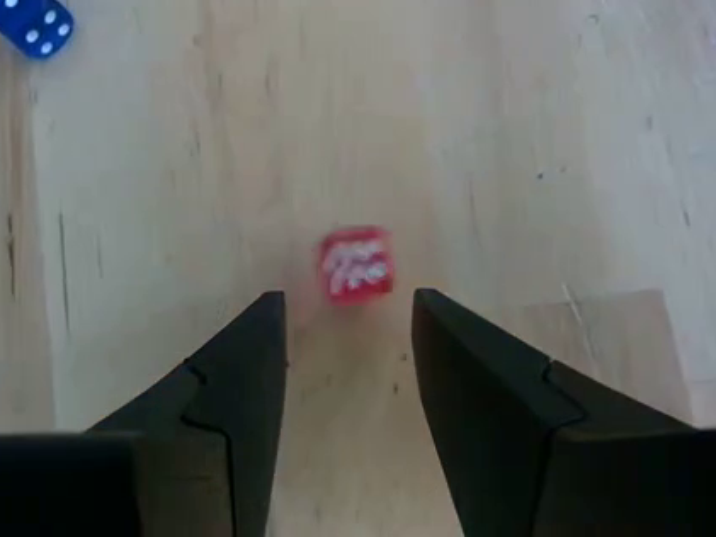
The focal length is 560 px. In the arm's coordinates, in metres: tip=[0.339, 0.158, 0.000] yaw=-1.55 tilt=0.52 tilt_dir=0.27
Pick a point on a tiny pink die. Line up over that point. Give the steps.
Tiny pink die: at (352, 265)
Spot straight below the gripper: (366, 323)
Error right in the image ≈ -0.003 m
Error up in the image ≈ 0.013 m
Image right, in the arm's axes = (cos(yaw), sin(yaw)) = (cos(-1.55), sin(-1.55)) = (0.021, -1.000)
Image up, in the arm's axes = (-sin(yaw), cos(yaw)) = (1.000, 0.021)
Move = error right · image right + error up · image up = -0.003 · (0.021, -1.000) + 0.013 · (1.000, 0.021) = (0.013, 0.003) m
Goal = tip + move = (0.339, 0.158) + (0.013, 0.003) = (0.352, 0.161) m
Length of the move = √(0.013² + 0.003²) = 0.013 m
Lined up before the move (within 0.02 m)? 0.013 < 0.02, so yes
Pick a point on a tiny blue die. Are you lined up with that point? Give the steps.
Tiny blue die: at (28, 14)
Spot straight below the gripper: (366, 323)
Error right in the image ≈ -0.074 m
Error up in the image ≈ 0.068 m
Image right, in the arm's axes = (cos(yaw), sin(yaw)) = (cos(-1.55), sin(-1.55)) = (0.021, -1.000)
Image up, in the arm's axes = (-sin(yaw), cos(yaw)) = (1.000, 0.021)
Move = error right · image right + error up · image up = -0.074 · (0.021, -1.000) + 0.068 · (1.000, 0.021) = (0.066, 0.075) m
Goal = tip + move = (0.339, 0.158) + (0.066, 0.075) = (0.405, 0.233) m
Length of the move = √(0.066² + 0.075²) = 0.100 m
Lined up (within 0.02 m)? 0.100 ≥ 0.02, so no
